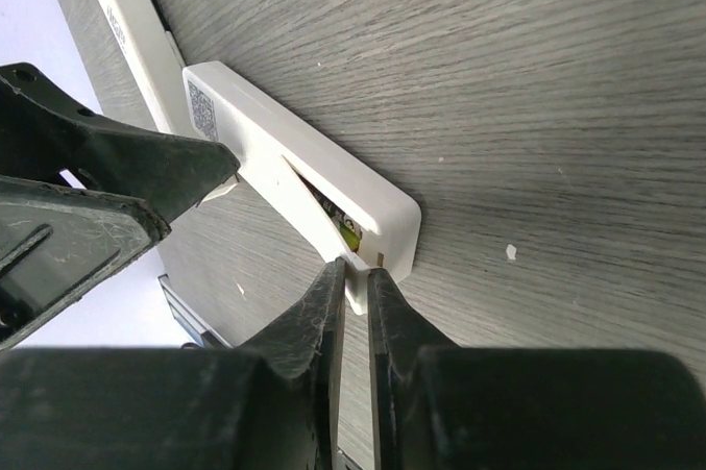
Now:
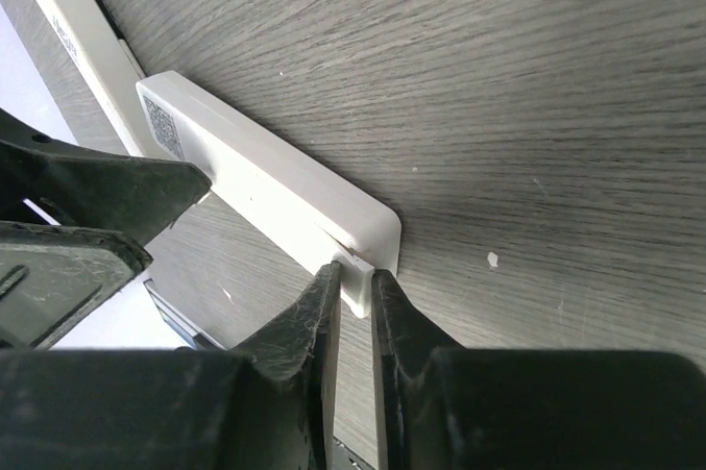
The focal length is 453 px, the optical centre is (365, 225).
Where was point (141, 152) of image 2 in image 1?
[176, 134]
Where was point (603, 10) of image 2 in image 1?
[637, 1]
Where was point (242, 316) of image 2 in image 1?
[253, 312]
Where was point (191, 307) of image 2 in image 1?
[202, 304]
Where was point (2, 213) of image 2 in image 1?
[40, 179]
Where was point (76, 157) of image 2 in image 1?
[116, 131]
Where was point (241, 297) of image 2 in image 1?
[254, 293]
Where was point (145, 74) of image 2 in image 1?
[186, 64]
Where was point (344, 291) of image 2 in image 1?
moved
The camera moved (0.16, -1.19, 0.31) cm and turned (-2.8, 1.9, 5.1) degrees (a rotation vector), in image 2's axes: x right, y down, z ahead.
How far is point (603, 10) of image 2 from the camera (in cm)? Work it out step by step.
In image 1: (637, 1)
Lens distortion: small
Without the rotation = (637, 1) rotated by (2.8, -1.9, -5.1) degrees = (602, -46)
Parallax in y = -46 - 10 = -56 px
Pixels from centre = -46 - 225 = -271 px
Depth = (focal length * move down - pixels from centre * move ahead) / parallax = (453 * (-1.19) - (-271) * 0.31) / (-56) = (-539.07 - (-84.01)) / (-56) = -455.06 / (-56) = 8.1 cm
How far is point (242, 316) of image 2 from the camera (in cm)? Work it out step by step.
In image 1: (253, 312)
Lens distortion: small
Without the rotation = (253, 312) rotated by (2.8, -1.9, -5.1) degrees = (245, 300)
Parallax in y = 300 - 316 = -16 px
Pixels from centre = 300 - 225 = 75 px
Depth = (focal length * move down - pixels from centre * move ahead) / parallax = (453 * (-1.19) - 75 * 0.31) / (-16) = (-539.07 - 23.25) / (-16) = -562.32 / (-16) = 35.1 cm
